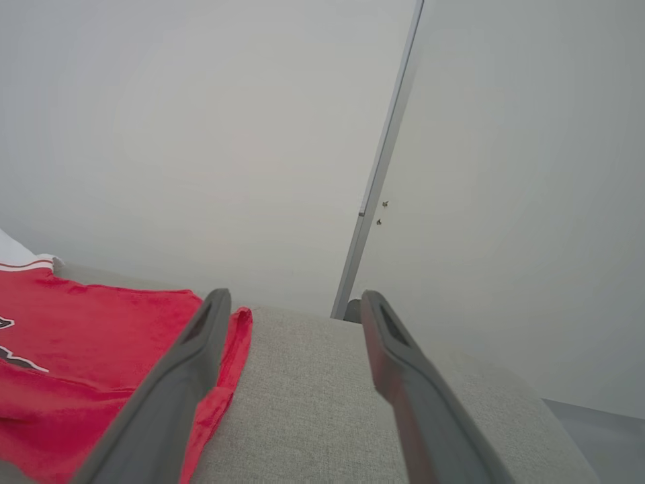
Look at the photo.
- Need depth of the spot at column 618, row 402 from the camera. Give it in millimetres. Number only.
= 825
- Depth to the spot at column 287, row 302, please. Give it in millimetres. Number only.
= 674
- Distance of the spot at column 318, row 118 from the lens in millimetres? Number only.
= 563
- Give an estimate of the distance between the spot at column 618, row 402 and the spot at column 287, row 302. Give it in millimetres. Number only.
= 864
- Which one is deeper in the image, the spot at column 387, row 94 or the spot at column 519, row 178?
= spot at column 519, row 178
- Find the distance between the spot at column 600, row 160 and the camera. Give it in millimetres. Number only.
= 648
